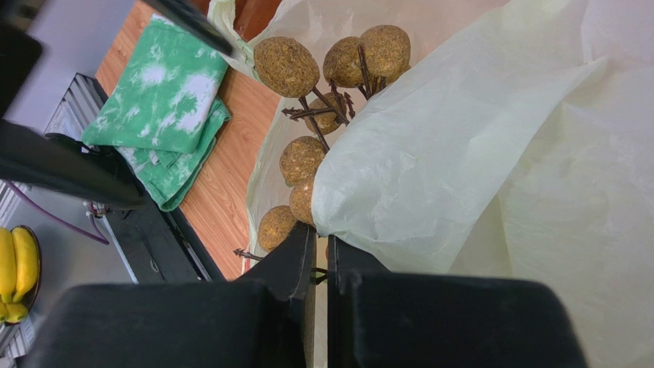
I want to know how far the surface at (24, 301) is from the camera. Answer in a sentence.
The depth is 729 millimeters.
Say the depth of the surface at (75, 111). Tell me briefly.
755 millimeters or so.
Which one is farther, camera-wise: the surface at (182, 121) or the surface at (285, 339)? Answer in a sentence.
That's the surface at (182, 121).
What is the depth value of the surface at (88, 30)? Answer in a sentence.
That's 714 millimeters.
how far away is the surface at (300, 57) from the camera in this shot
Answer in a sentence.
I'd estimate 136 millimeters.
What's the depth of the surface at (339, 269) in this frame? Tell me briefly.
Estimated at 85 millimeters.
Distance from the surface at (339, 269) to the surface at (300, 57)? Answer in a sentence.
It comes to 89 millimeters.
